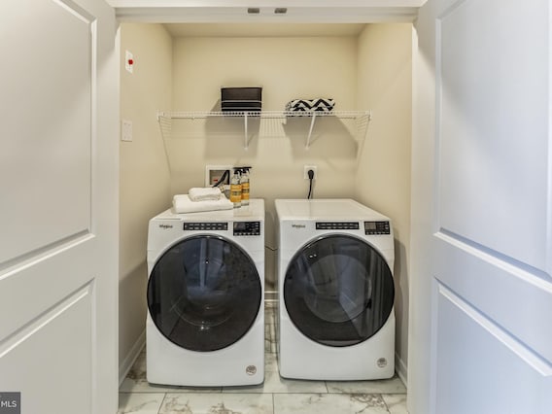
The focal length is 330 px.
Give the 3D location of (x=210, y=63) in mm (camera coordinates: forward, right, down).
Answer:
(2703, -537, -1169)

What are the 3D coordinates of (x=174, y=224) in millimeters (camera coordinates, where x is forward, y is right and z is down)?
(1700, -524, 87)

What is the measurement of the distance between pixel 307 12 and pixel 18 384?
5.16 feet

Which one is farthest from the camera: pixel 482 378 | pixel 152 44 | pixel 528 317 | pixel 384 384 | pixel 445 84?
pixel 152 44

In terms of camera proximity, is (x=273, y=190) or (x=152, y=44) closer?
(x=152, y=44)

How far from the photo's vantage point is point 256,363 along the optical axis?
69.4 inches

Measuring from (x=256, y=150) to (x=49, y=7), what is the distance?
1924 mm

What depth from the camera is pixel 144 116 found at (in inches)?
84.3

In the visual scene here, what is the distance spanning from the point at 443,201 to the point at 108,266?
128 centimetres

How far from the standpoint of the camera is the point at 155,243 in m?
1.69

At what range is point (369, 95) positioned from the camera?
2.48m

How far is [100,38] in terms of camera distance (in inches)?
46.6

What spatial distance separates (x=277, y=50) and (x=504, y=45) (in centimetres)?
216

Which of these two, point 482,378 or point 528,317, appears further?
point 482,378

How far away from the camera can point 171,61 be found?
2.66 meters

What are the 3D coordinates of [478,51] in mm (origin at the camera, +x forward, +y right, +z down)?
(942, 558, -428)

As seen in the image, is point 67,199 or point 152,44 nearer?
point 67,199

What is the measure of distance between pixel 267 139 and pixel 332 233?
1272 mm

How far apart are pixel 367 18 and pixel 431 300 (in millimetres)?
1160

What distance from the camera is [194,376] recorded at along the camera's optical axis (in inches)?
68.7

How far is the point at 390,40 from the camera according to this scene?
2.10 m

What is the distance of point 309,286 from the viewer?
5.80 ft

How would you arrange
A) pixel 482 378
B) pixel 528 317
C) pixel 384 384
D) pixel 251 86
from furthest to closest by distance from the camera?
pixel 251 86 > pixel 384 384 > pixel 482 378 > pixel 528 317
